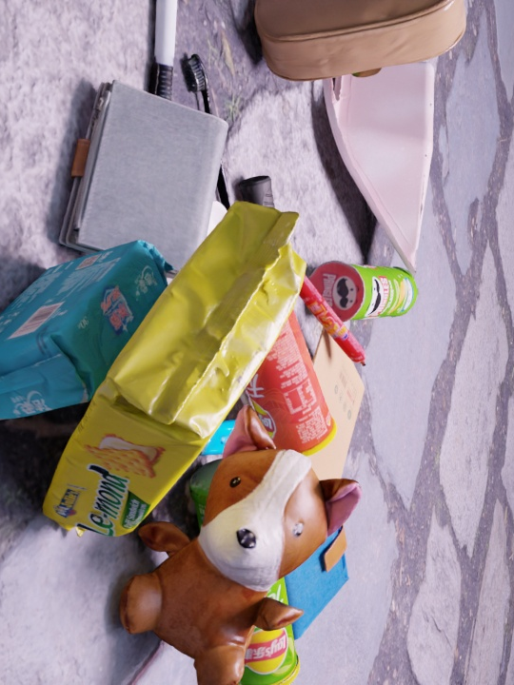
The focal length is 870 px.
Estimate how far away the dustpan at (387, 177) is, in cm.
112.9
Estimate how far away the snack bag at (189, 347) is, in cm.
55.4
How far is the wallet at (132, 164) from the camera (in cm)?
63.6
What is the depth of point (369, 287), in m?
1.055
